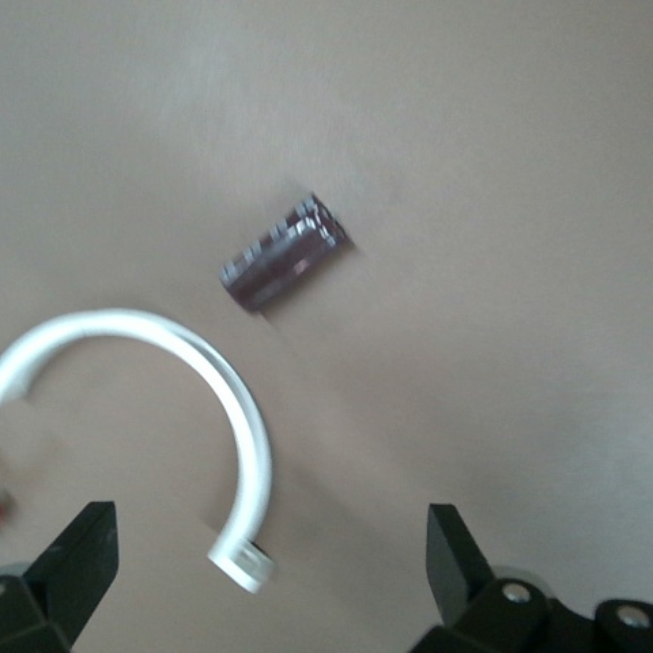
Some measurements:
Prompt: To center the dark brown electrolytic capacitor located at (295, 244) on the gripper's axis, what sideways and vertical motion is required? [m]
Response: Move 0.006 m to the right and 0.096 m up.

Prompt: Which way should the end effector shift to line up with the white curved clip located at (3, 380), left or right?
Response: Left, judging by the image.

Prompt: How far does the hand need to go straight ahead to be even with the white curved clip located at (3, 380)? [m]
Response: 0.123 m or so.

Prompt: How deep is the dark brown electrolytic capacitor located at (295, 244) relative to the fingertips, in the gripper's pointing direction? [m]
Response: 0.097 m or so.

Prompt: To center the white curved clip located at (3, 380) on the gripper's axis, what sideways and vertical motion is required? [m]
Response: The alignment correction needed for the white curved clip located at (3, 380) in the gripper frame is 0.154 m to the left and 0.025 m up.

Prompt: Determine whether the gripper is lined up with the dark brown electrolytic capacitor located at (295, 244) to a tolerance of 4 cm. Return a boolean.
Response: False

